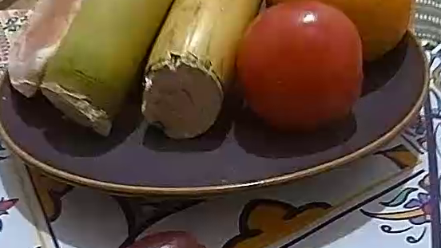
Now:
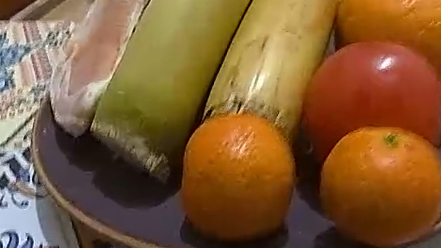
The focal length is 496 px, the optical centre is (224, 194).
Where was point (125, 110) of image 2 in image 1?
[70, 70]
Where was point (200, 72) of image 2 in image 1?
[141, 35]
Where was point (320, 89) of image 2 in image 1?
[249, 43]
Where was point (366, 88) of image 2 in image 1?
[289, 40]
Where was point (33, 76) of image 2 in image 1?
out of view
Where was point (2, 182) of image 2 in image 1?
out of view
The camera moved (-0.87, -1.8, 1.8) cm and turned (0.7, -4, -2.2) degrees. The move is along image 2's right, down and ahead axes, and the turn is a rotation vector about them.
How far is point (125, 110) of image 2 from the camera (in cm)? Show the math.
In image 1: (70, 70)
Lens distortion: too large to triangulate
Depth by eye ≈ 15.9 cm
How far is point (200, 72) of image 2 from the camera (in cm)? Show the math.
In image 1: (141, 35)
Lens distortion: too large to triangulate
Depth by eye ≈ 16.8 cm
